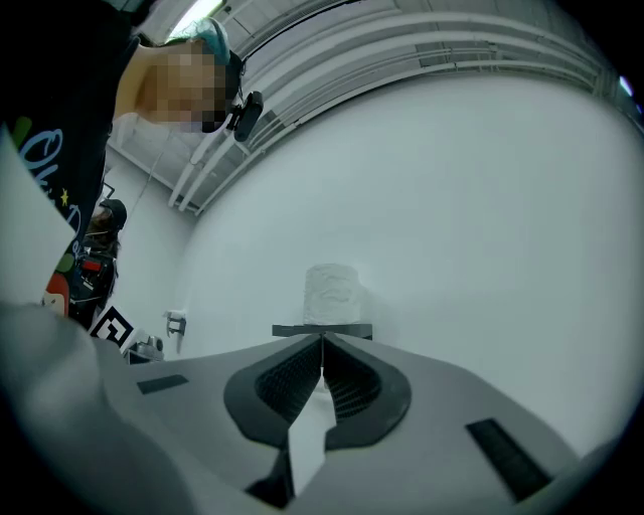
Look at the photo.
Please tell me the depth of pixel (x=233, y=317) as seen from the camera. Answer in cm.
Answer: 49.2 cm.
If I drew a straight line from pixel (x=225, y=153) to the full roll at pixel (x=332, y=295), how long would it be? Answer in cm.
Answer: 179.6 cm.
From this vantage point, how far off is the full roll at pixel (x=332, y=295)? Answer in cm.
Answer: 23.3 cm.
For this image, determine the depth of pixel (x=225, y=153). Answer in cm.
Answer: 122.3 cm.
